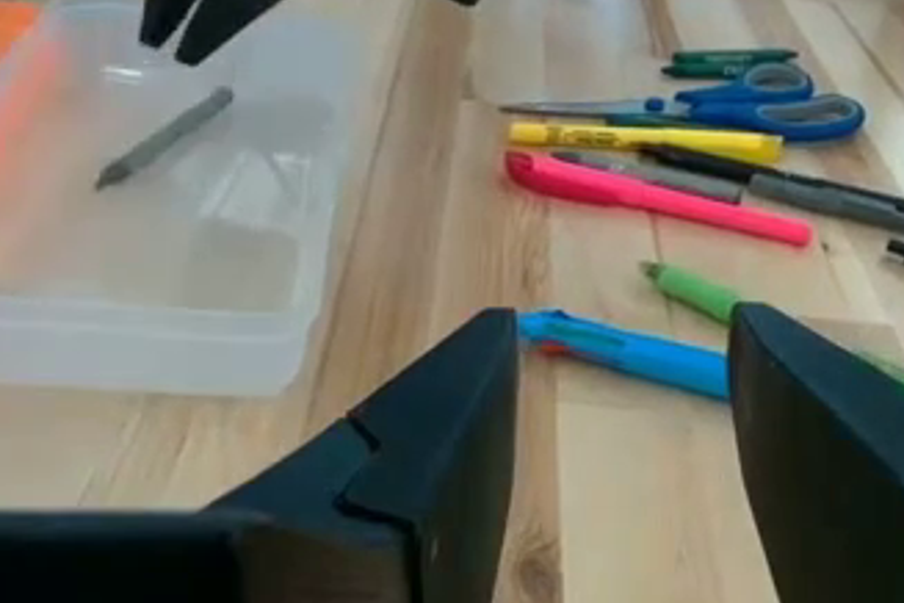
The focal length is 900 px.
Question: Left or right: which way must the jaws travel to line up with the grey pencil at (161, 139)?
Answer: Left, no doubt.

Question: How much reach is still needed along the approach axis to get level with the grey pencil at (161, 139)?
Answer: Around 27.4 cm forward.

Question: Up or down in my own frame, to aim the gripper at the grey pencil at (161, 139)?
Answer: Shift down.

